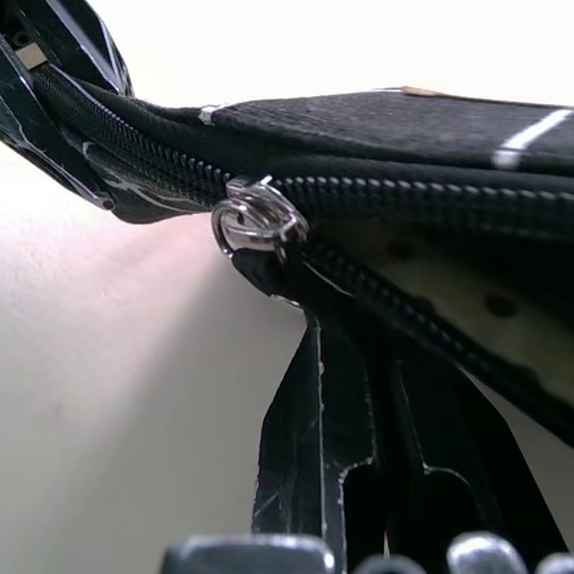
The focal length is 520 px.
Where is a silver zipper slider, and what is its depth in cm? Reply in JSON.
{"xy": [254, 224], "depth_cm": 6.5}
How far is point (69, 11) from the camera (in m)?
0.113
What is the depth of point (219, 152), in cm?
7.2
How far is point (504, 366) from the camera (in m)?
0.057
